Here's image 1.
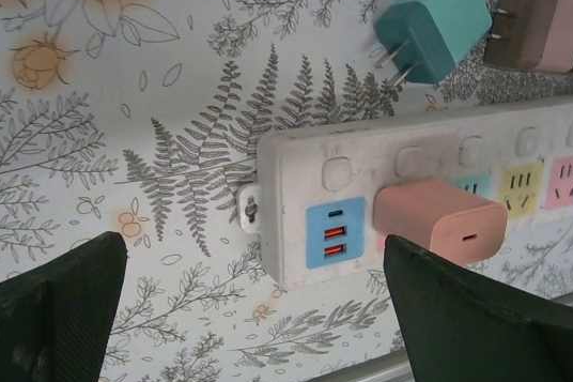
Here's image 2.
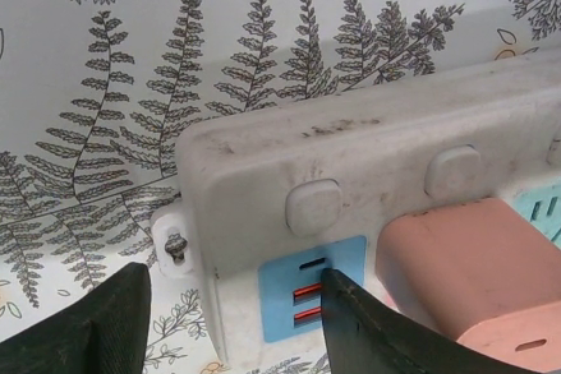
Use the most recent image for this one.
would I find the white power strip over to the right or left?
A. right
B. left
A. right
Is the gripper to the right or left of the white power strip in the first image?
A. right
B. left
B. left
